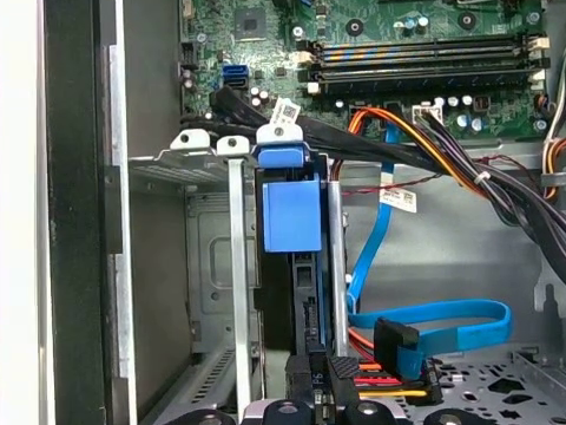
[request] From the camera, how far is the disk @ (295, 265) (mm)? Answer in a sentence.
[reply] I'd say 180 mm.
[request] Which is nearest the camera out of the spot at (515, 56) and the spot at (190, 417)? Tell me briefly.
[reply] Should be the spot at (190, 417).
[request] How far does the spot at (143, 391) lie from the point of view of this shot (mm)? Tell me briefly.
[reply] Depth: 219 mm.
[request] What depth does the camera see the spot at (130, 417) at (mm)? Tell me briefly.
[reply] 172 mm or so.
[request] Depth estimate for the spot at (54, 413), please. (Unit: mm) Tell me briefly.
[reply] Somewhere near 166 mm.
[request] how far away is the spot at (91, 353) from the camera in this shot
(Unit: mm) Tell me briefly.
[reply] Approximately 165 mm.
